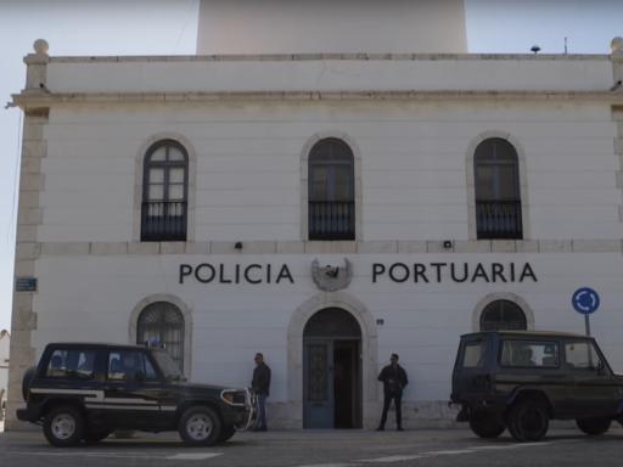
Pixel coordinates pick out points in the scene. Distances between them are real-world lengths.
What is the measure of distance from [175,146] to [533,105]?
318 inches

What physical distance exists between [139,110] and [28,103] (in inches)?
97.0

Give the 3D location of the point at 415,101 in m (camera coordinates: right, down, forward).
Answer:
(2.32, -2.94, 20.30)

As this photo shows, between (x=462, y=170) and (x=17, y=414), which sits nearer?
(x=17, y=414)

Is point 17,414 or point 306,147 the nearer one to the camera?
point 17,414

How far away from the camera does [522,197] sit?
19.9 meters

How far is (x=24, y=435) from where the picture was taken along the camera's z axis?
1765cm

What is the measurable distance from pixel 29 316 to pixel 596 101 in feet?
43.6

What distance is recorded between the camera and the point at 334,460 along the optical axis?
11739 mm

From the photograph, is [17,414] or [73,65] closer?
[17,414]

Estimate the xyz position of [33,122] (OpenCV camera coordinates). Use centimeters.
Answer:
(-623, -250, 2059)

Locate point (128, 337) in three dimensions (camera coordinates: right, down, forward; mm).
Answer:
(-3880, 2205, 19431)

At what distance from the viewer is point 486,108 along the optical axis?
66.7 ft

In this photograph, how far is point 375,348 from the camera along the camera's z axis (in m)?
19.3

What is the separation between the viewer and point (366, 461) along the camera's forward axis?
11472mm

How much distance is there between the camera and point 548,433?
17.2 metres

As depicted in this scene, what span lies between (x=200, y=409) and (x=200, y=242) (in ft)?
18.8

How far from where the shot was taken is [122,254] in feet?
64.9

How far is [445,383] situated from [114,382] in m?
7.35

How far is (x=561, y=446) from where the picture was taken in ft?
44.6

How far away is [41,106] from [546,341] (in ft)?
40.0
